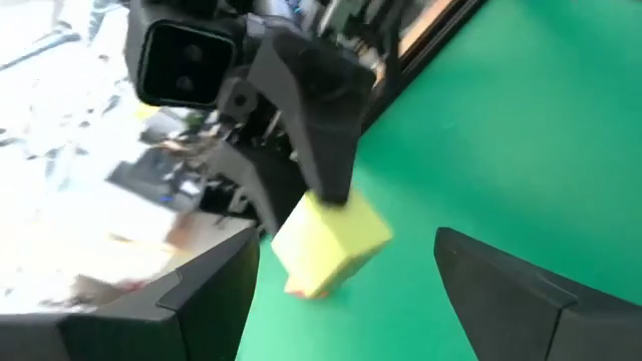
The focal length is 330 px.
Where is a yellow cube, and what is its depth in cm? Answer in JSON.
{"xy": [331, 237], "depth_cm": 13.1}
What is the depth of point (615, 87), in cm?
26.1
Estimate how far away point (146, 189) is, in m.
4.570
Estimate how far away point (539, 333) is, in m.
0.065
